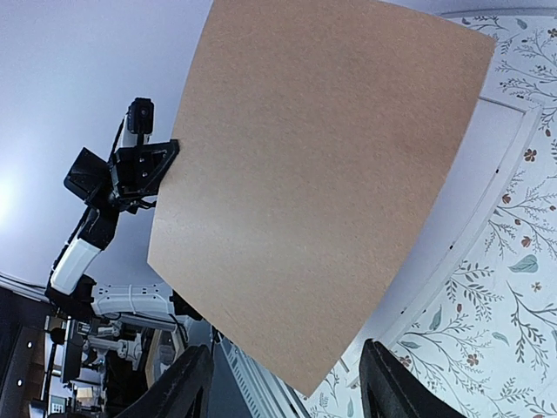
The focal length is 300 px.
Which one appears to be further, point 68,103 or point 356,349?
point 68,103

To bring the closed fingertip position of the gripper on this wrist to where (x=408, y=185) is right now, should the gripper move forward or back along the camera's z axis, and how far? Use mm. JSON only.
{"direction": "forward", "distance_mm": 124}

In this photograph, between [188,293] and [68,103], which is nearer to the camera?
[188,293]

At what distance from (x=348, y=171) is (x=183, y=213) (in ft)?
0.708

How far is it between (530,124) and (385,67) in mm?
217

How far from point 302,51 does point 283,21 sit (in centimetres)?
4.2

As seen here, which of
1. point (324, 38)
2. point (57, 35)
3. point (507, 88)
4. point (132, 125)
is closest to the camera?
point (324, 38)

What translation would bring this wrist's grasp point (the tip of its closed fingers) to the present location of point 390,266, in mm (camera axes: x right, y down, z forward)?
(91, -3, 141)

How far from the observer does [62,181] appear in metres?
0.627

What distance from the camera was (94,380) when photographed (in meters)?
2.828

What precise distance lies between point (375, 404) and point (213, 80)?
321 millimetres

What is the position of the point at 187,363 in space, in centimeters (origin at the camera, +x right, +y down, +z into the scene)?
(-2.8, 4.7, 7.8)

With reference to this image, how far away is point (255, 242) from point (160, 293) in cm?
41.1

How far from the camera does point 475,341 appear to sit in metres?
0.248

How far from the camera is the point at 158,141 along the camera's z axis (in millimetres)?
709

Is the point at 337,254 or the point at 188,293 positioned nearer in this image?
the point at 337,254

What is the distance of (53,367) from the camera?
2.736m

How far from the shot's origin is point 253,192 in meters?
0.295

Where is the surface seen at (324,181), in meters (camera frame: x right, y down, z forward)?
(0.038, -0.022, 0.254)

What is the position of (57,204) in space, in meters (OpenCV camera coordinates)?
(-0.594, -0.008, 0.636)

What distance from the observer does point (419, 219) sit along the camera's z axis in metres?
0.217

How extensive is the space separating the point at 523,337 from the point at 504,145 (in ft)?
0.720

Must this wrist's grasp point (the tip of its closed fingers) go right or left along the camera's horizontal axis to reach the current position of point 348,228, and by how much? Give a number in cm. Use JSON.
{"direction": "right", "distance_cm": 5.7}

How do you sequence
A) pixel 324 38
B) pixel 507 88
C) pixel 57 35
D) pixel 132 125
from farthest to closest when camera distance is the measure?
pixel 57 35 → pixel 132 125 → pixel 507 88 → pixel 324 38

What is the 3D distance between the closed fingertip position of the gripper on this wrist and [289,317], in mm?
212

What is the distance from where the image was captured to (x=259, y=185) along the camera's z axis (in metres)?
0.289

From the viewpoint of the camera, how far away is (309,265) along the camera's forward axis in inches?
10.79
